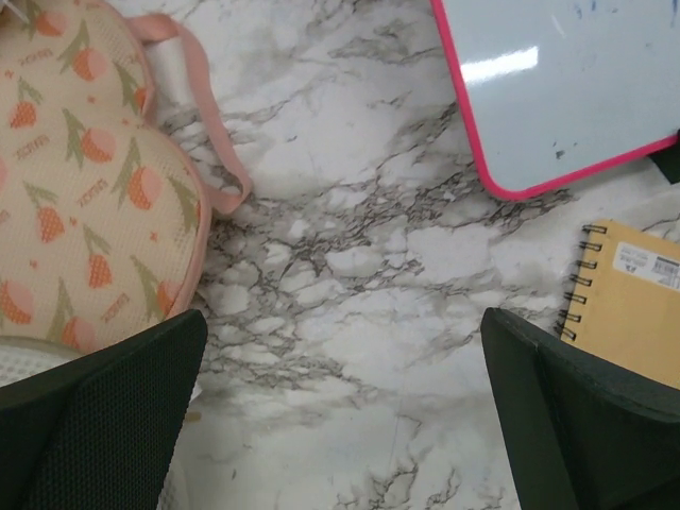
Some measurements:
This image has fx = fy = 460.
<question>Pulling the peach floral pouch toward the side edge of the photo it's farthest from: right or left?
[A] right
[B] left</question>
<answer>[A] right</answer>
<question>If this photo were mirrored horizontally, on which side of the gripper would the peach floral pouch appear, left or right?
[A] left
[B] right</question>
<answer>[B] right</answer>
